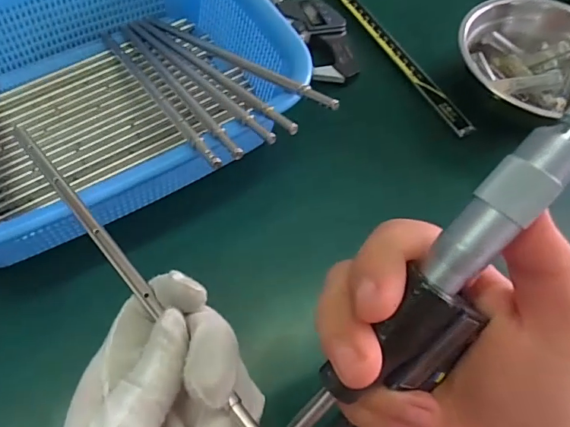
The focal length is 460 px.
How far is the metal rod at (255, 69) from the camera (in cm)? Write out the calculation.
Edge pixels: (147, 20), (339, 106)
True size ≈ 15.1 cm
Size in pixels = √((339 − 147)² + (106 − 20)²) = 210 px
Depth = focal length × true size ÷ size in pixels = 460 × 15.1 ÷ 210 = 33.1 cm
